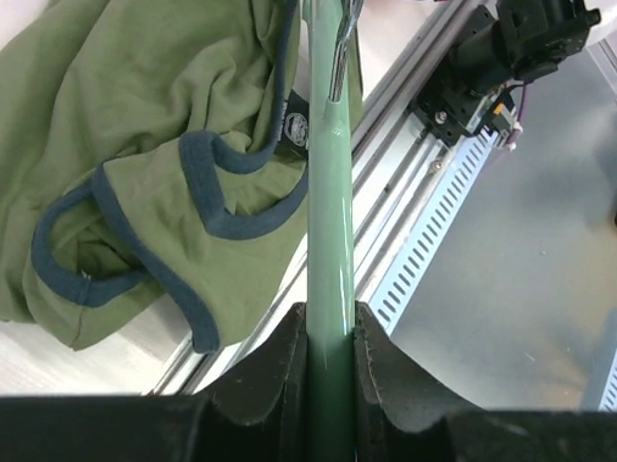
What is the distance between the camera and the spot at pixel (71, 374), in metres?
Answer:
0.317 m
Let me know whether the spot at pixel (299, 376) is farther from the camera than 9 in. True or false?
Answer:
false
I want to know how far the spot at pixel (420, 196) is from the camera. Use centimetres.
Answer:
49.9 cm
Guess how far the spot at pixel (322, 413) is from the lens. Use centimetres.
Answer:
10.1 cm
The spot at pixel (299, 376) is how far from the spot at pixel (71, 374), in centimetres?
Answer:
28.4 cm
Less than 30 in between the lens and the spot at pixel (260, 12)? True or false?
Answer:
true
